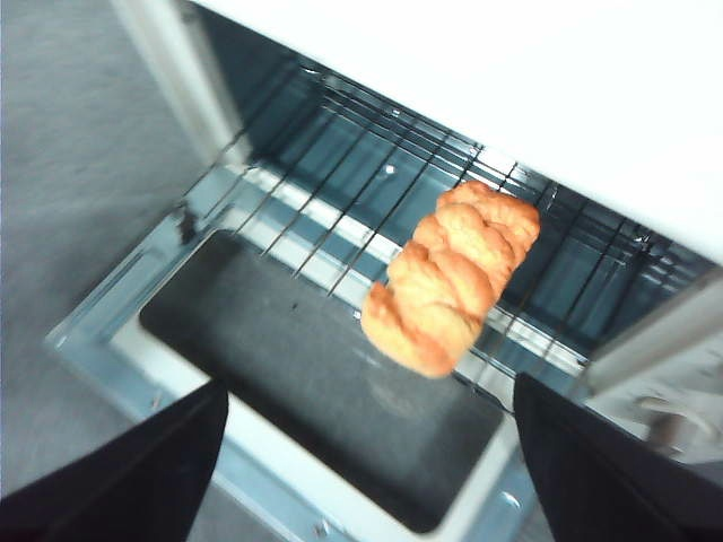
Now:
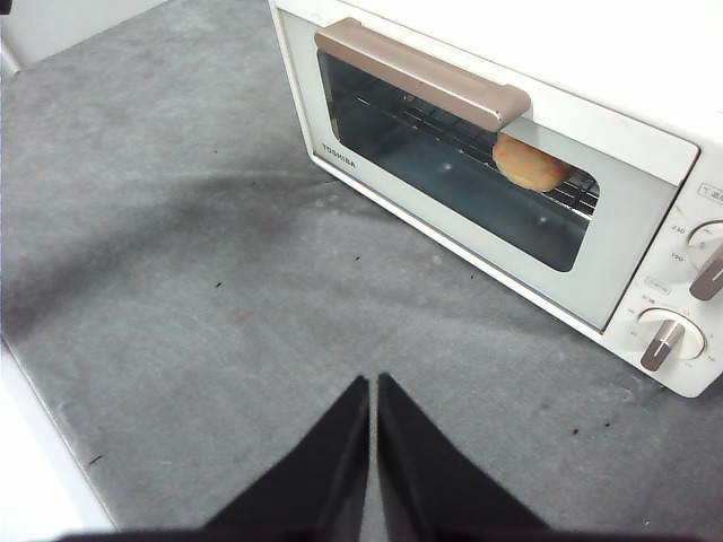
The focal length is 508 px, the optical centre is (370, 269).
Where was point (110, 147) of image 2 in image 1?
out of view
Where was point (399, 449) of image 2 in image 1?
on the gripper
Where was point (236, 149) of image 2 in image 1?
[99, 157]
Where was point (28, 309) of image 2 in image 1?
out of view
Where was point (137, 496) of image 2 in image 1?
out of view
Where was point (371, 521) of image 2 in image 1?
out of view
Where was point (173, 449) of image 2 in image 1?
out of view
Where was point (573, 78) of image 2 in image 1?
[591, 181]
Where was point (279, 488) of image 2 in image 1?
on the gripper
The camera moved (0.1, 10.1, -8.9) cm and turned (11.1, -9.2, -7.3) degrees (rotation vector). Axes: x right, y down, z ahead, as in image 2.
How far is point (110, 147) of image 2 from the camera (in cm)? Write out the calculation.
Same point in image 1: out of view, so can't triangulate
Estimated depth ≈ 57.6 cm
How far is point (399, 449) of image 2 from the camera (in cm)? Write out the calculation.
Same point in image 1: it moves with the camera, so can't triangulate
Estimated depth ≈ 8.8 cm
